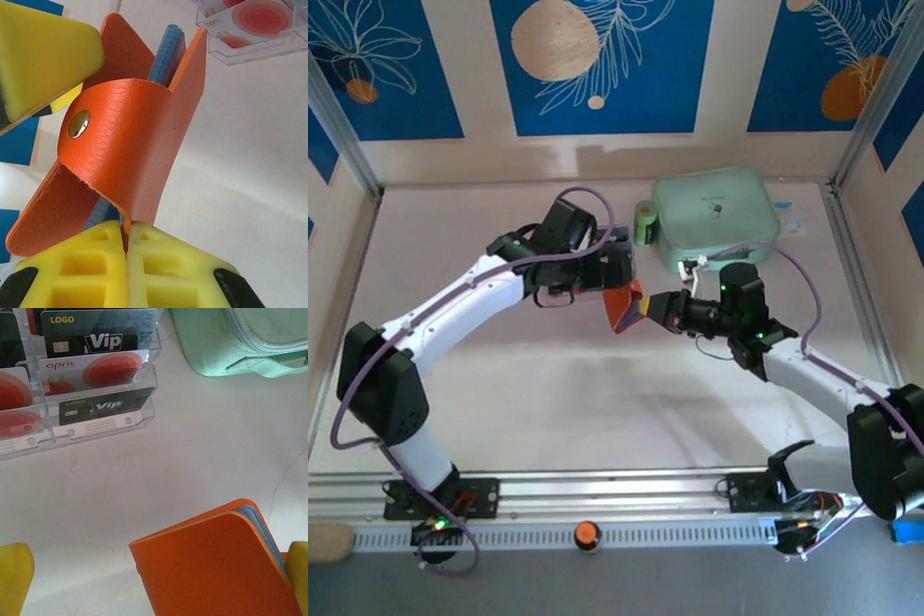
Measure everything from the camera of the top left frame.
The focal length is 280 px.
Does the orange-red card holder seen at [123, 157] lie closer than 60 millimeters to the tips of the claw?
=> Yes.
